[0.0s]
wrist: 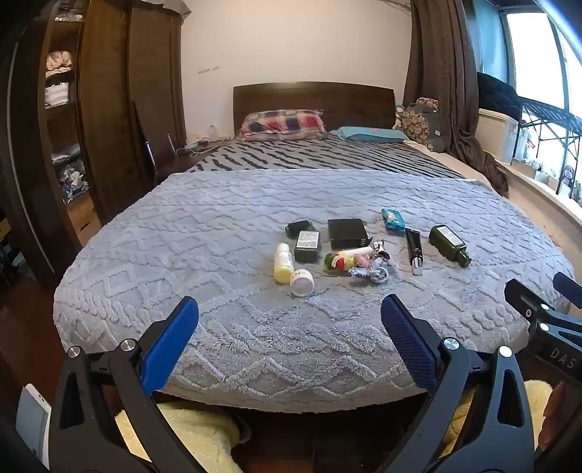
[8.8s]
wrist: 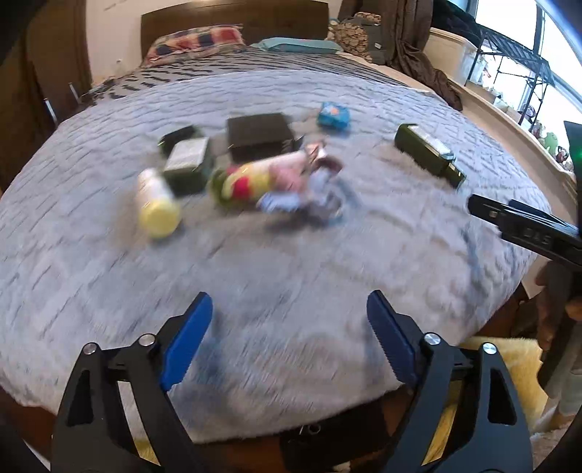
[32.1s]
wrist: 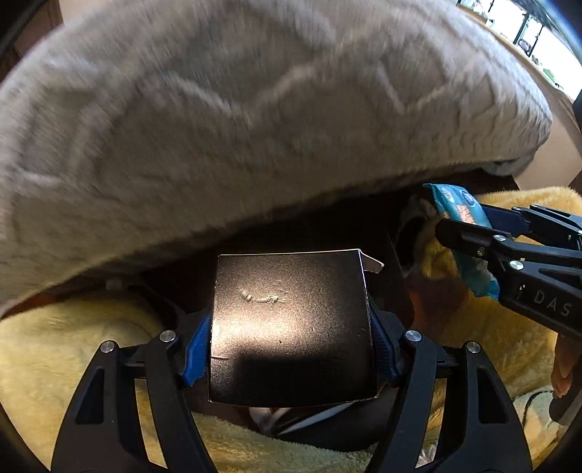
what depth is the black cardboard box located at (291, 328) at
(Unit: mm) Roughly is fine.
86
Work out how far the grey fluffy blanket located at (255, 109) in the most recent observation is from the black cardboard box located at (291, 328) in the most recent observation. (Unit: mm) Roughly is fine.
96
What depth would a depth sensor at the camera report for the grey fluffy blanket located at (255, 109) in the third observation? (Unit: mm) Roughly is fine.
89
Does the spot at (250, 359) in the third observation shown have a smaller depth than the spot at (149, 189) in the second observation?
yes
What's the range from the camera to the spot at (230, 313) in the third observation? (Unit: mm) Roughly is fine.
89
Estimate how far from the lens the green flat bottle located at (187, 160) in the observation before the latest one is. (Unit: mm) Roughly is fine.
180
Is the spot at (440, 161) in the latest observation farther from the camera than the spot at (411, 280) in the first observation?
no
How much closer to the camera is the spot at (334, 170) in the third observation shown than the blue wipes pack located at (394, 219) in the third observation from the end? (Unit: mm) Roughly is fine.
306
